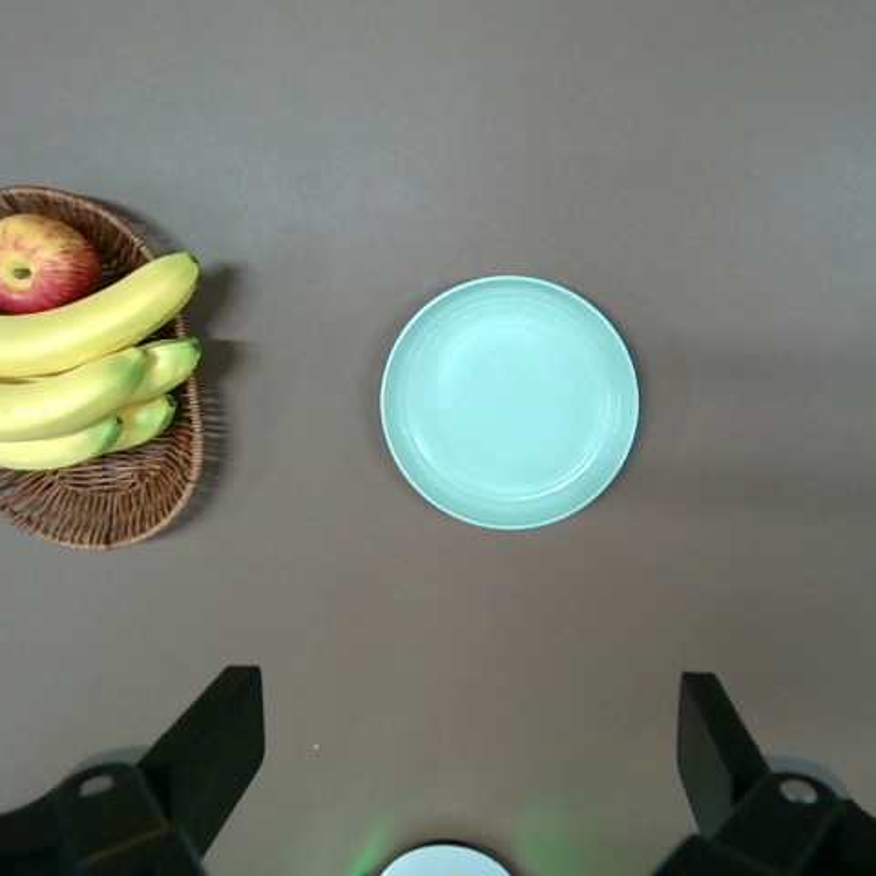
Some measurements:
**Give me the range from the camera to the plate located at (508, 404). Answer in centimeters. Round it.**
57

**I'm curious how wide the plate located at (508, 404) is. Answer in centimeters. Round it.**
20

